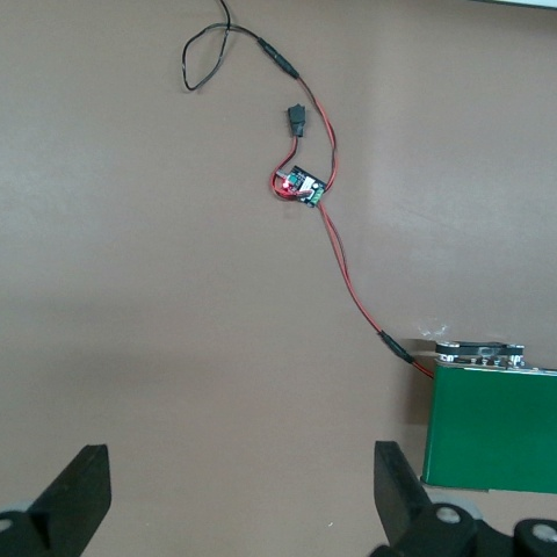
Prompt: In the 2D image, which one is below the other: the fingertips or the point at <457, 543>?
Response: the point at <457, 543>

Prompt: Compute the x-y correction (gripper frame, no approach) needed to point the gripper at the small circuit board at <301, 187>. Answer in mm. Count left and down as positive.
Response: [-45, -148]

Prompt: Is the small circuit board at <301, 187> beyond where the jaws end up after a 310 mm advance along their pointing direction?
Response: yes

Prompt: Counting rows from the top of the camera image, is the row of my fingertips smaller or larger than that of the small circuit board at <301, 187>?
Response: larger

